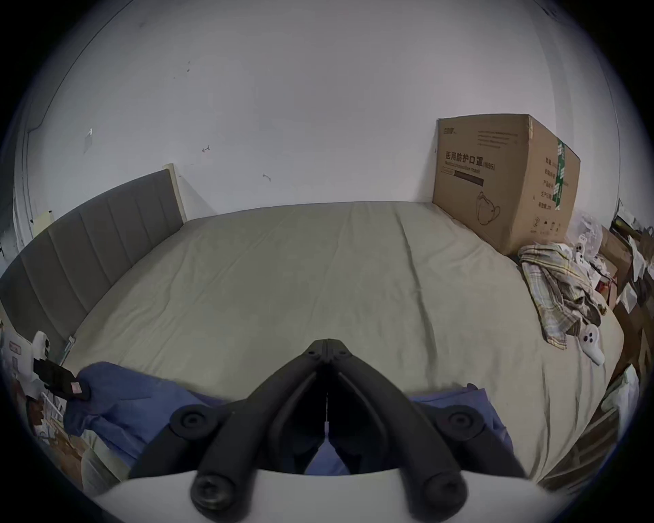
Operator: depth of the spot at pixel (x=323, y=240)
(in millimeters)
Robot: 601
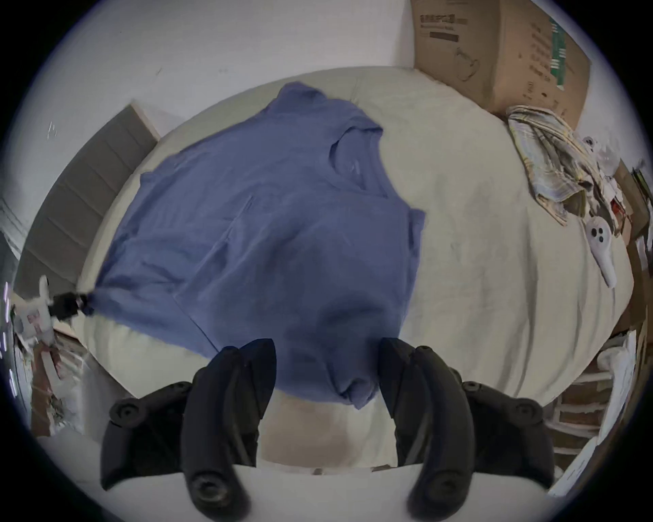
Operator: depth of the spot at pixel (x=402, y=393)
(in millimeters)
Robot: 76
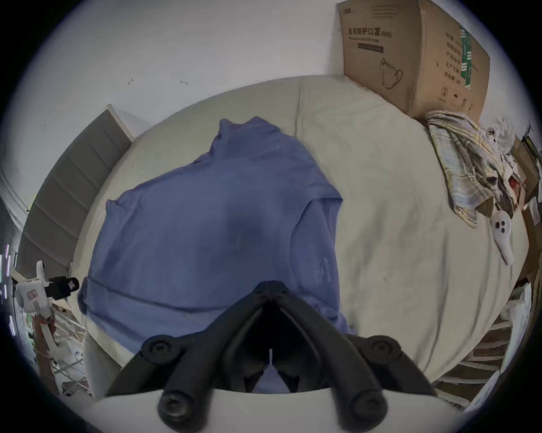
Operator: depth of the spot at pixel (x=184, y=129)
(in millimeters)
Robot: 504
